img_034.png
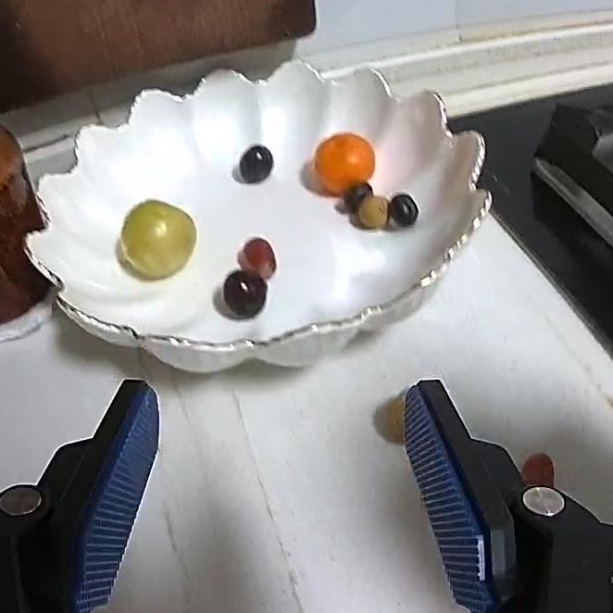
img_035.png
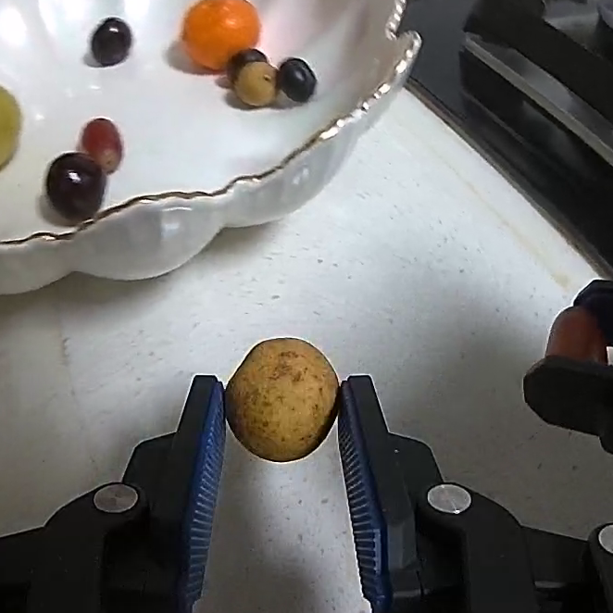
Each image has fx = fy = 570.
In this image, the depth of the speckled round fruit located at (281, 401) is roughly 4 inches.
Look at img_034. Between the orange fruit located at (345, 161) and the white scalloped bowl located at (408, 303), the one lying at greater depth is the orange fruit.
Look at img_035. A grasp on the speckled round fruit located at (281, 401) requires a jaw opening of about 1 inch.
